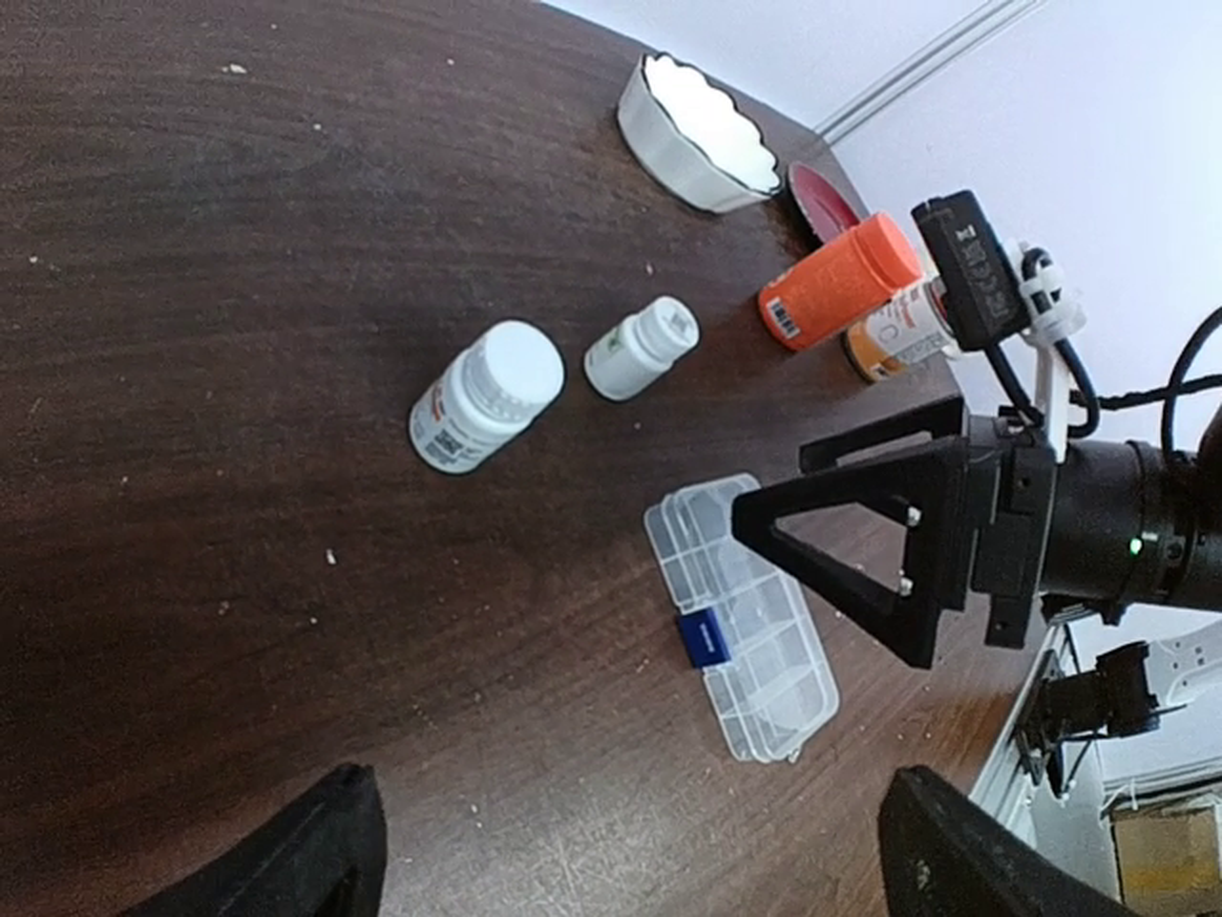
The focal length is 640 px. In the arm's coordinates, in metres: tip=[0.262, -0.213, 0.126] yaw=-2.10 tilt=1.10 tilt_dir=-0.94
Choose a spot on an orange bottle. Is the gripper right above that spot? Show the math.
Orange bottle: pixel (837, 285)
Where the gripper would land: (398, 800)
Gap right in the image ≈ 0.203 m
Gap up in the image ≈ 0.301 m
Image right, in the arm's axes = (cos(yaw), sin(yaw)) = (cos(-2.10), sin(-2.10)) = (-0.505, -0.863)
Image up, in the arm's axes = (-sin(yaw), cos(yaw)) = (0.863, -0.505)
Move = gap right × image right + gap up × image up = 0.203 × (-0.505, -0.863) + 0.301 × (0.863, -0.505) = (0.157, -0.327) m
Target = tip + move = (0.262, -0.213) + (0.157, -0.327) = (0.419, -0.540) m
Length of the move = √(0.157² + (-0.327)²) = 0.363 m
Lined up (within 0.02 m)? 0.363 ≥ 0.02, so no
